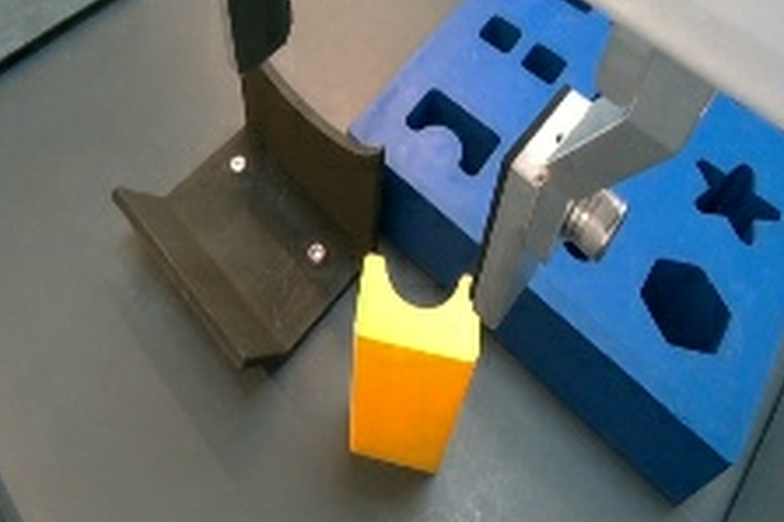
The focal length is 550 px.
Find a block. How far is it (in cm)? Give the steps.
Position in the image: (414, 369)
Endpoints: (356, 356), (470, 375)
Span in pixels = sqrt((470 - 356)^2 + (375 - 356)^2) = 116 px
True span: about 4.5 cm
Distance from the camera = focal length * true span / span in pixels = 550 * 4.5 / 116 = 21.3 cm
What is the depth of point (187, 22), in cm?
43.9
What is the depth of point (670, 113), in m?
0.083
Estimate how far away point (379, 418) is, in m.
0.256
